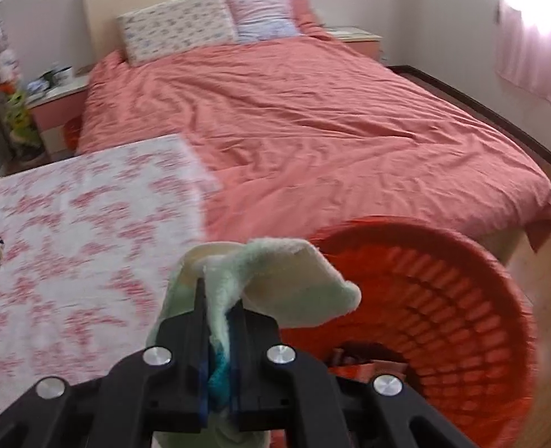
closer: the pale green sock near (266, 281) or the orange basket near (444, 289) - the pale green sock
range to the spot at (297, 66) - 154.0 centimetres
the spot at (172, 243) camera depth - 33.2 centimetres
depth to the spot at (455, 149) - 93.2 centimetres
the spot at (272, 178) depth estimate - 84.1 centimetres
distance the pale green sock near (266, 281) to the orange basket near (444, 289) - 32.6 centimetres
